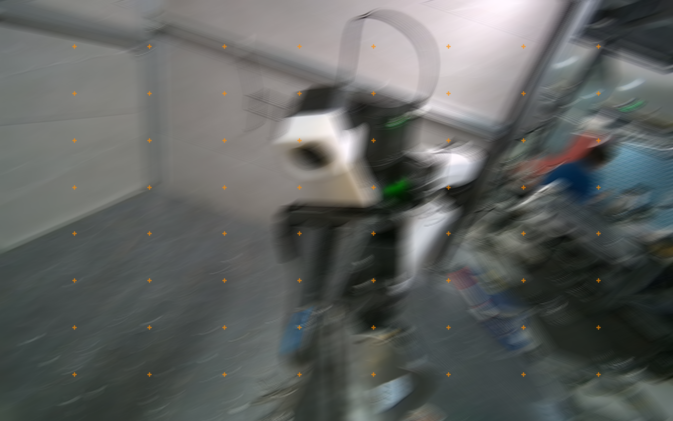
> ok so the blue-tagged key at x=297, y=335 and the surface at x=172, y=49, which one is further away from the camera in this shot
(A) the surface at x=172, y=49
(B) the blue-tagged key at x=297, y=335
A
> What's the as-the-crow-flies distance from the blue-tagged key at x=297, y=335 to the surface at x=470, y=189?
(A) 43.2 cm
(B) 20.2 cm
A
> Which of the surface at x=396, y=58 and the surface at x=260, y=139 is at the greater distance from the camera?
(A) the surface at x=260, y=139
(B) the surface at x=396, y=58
A
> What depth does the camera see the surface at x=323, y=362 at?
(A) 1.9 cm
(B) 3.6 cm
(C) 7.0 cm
C
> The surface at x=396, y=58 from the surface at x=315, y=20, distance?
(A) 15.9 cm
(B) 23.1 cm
B
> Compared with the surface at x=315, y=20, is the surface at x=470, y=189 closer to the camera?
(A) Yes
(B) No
A
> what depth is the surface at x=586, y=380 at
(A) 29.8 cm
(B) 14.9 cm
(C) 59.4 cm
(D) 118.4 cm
C
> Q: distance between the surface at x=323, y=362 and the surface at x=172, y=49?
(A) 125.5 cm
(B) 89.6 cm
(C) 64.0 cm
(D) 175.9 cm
B
